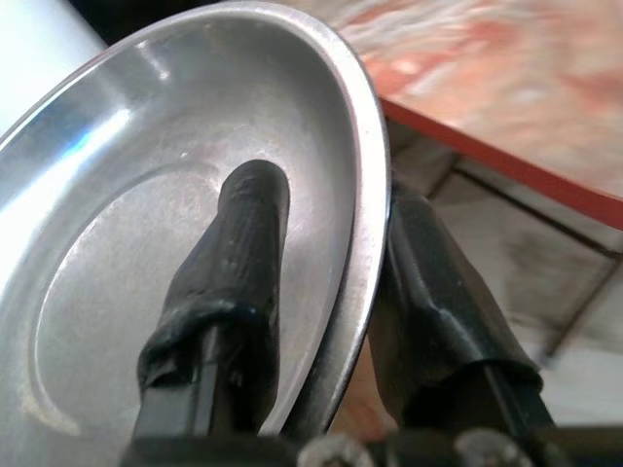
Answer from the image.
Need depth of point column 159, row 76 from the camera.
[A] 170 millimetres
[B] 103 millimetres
A

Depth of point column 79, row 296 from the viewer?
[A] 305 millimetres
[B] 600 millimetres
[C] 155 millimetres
C

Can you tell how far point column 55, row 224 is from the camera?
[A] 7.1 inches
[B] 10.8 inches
A

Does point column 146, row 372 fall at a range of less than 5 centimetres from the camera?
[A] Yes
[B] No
B

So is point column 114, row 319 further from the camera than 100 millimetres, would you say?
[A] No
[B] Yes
B

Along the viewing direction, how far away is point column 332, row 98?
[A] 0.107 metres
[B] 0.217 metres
A

